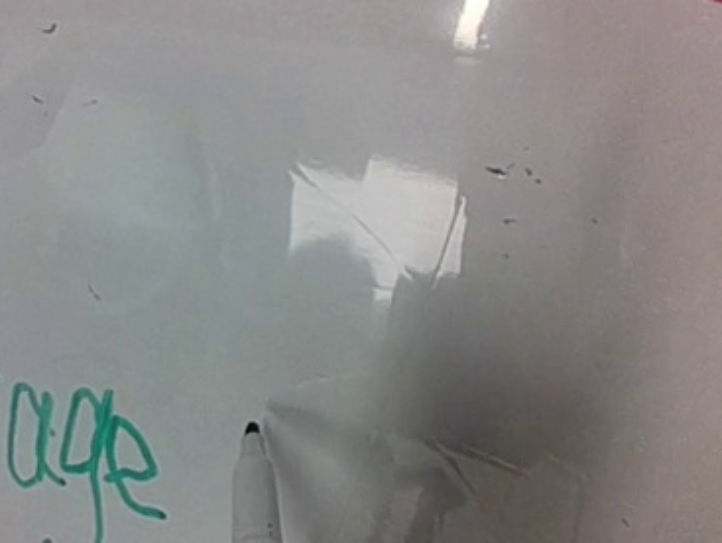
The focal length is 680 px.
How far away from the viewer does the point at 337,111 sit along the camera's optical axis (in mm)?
129

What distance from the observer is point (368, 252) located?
0.13 meters

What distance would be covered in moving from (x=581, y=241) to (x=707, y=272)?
26mm

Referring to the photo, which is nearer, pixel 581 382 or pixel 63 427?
pixel 581 382

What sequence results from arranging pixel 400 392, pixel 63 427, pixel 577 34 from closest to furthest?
pixel 577 34 → pixel 400 392 → pixel 63 427

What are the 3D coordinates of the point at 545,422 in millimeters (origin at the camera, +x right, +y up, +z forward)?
(38, -30, 132)

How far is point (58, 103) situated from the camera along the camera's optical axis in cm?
14.1

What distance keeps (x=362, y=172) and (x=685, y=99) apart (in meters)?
0.06

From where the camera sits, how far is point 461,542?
0.460 feet

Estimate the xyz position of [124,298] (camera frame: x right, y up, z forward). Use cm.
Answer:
(-5.3, -0.6, 14.7)

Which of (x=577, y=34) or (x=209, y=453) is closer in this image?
(x=577, y=34)

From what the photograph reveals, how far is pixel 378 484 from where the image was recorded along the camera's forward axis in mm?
142

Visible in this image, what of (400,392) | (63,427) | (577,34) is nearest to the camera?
(577,34)

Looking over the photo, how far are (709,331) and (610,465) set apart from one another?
3.4 cm

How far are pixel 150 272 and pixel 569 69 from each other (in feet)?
0.32

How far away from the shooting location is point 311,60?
0.420 feet

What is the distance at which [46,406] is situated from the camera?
0.16m

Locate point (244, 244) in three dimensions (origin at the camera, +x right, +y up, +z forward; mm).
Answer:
(-24, 6, 138)

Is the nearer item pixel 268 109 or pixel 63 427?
pixel 268 109

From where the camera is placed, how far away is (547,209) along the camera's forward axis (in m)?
0.12

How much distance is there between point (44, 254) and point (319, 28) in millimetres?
83

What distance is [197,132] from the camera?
0.14 m

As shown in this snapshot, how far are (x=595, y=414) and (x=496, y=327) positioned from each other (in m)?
0.03
